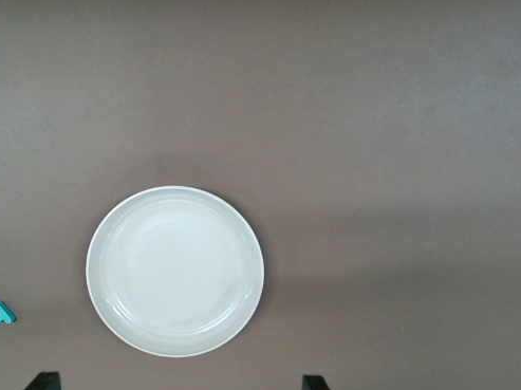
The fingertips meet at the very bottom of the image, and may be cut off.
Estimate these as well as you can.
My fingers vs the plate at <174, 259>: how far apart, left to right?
left: 0.029 m
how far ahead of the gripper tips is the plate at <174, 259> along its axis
0.314 m
